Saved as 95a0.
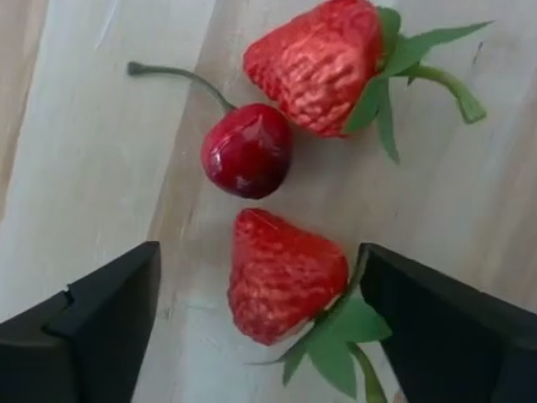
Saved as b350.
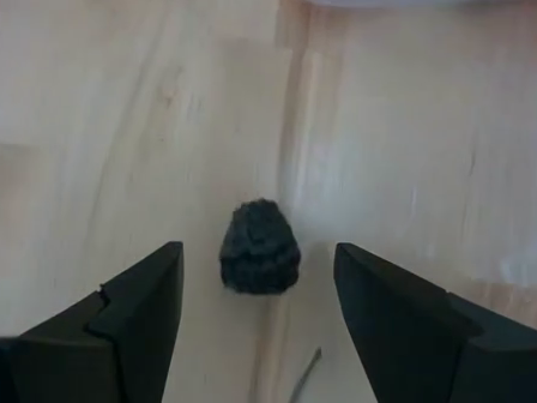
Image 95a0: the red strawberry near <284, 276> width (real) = 2.6 centimetres.
